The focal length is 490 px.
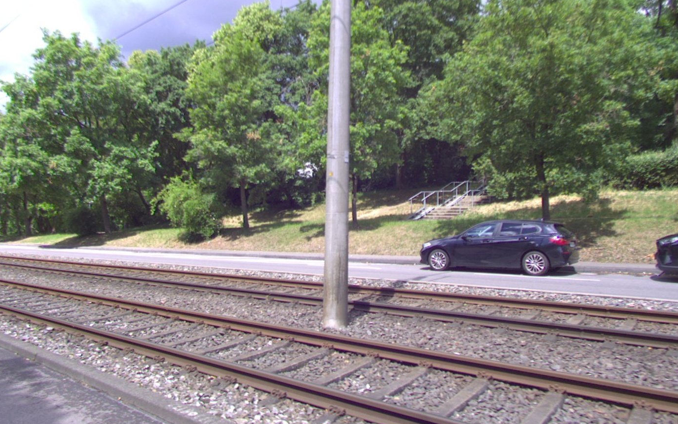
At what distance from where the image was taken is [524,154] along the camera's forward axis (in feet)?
52.9

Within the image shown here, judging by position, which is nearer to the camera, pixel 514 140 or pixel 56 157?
pixel 514 140

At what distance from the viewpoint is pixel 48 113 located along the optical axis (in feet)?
105

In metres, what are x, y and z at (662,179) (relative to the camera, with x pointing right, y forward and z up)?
(13.88, 21.36, 1.34)

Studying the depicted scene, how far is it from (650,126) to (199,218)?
23.8m

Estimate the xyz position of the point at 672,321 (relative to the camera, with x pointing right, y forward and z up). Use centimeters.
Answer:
(461, 685, -147)

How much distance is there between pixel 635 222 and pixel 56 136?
34.6 m

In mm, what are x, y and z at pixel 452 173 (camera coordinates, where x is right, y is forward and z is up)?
(10342, 44948, 3404)

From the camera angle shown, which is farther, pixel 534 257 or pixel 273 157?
pixel 273 157

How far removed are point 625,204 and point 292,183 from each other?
898 inches

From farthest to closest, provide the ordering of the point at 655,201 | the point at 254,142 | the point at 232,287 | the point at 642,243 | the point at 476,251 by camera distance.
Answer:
the point at 254,142, the point at 655,201, the point at 642,243, the point at 476,251, the point at 232,287

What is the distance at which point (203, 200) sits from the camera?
27474 mm

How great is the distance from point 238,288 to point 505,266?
279 inches

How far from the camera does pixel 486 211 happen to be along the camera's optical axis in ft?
82.3

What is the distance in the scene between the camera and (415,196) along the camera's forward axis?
111ft

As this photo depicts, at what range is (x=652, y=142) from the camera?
85.9 ft

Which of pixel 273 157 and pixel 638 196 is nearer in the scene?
pixel 638 196

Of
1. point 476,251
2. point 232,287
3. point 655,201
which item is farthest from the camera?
point 655,201

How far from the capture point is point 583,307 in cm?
756

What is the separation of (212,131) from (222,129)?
1.18 m

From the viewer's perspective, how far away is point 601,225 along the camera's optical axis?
659 inches

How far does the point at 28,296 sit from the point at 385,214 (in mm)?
21854

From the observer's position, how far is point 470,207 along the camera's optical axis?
27725mm
